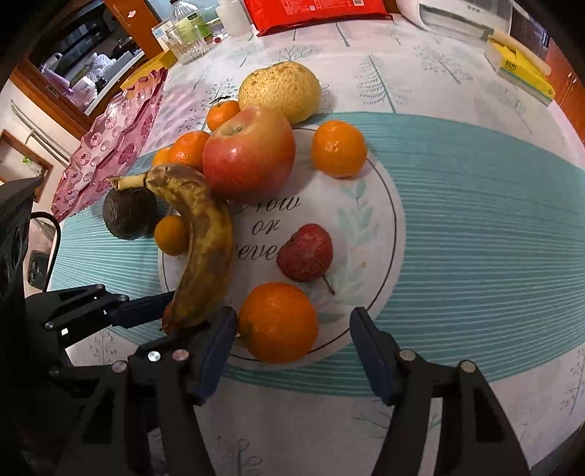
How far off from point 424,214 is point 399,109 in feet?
0.382

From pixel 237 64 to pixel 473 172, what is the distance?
1.203ft

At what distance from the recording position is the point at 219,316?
100mm

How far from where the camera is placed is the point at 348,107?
0.587ft

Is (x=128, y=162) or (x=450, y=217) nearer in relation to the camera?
(x=450, y=217)

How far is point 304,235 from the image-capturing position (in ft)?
0.403

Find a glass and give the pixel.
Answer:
[186,44]

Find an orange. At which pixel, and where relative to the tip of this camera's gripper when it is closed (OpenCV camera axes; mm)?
(277, 322), offset (-9, -4, -28)

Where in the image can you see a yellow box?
[519,70]

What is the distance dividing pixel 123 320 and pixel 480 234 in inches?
9.63

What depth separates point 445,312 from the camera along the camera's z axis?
0.116 m

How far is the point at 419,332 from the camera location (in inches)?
4.61

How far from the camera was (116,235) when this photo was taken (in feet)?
0.501

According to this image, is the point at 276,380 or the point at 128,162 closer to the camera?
the point at 276,380

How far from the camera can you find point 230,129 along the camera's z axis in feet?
0.419

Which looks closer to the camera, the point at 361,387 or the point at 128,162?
the point at 361,387

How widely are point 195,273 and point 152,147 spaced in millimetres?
242

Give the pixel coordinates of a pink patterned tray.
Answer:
(109,147)

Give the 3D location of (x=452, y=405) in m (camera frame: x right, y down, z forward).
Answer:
(0.055, 0.053, 0.048)

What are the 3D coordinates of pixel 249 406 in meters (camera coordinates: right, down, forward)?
(-0.031, 0.107, 0.127)

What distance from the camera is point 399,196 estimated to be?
144mm
